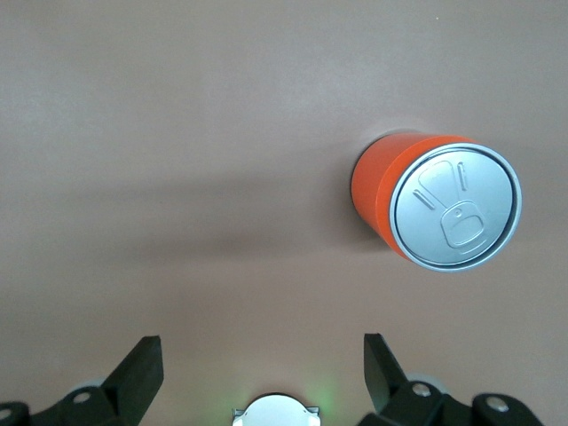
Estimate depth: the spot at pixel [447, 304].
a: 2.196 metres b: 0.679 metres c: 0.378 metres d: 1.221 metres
b
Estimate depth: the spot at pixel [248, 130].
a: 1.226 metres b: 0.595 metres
b
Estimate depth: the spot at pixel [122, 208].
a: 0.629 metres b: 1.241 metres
a
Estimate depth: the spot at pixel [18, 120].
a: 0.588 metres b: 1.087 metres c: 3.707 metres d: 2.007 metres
a
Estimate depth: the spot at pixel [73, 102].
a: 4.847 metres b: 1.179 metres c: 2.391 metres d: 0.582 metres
d
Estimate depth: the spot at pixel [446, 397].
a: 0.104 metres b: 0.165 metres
a
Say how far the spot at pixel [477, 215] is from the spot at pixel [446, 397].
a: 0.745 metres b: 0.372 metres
b
